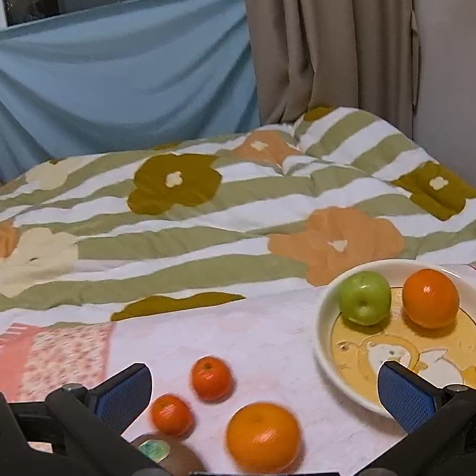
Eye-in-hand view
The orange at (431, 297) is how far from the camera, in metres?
About 0.346 metres.
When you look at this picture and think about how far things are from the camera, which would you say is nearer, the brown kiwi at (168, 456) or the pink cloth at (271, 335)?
The brown kiwi.
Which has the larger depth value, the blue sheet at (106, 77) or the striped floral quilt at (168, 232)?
The blue sheet.
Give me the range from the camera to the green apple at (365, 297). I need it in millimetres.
About 357 millimetres.
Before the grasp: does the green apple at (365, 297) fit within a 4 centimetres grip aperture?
No.
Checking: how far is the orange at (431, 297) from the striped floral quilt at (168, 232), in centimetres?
About 63.8 centimetres.
